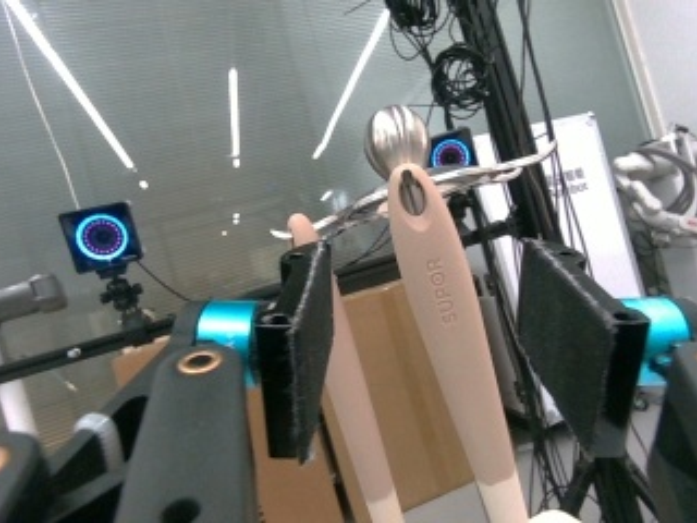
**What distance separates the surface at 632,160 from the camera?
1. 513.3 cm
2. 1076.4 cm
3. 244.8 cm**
3. 244.8 cm

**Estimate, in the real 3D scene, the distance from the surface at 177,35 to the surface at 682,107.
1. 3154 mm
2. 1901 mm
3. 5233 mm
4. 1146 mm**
1. 3154 mm

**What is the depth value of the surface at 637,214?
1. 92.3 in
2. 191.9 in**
1. 92.3 in

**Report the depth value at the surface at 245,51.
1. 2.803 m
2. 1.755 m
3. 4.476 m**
1. 2.803 m

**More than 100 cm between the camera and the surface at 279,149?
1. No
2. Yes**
2. Yes

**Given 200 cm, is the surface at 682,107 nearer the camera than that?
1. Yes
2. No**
2. No

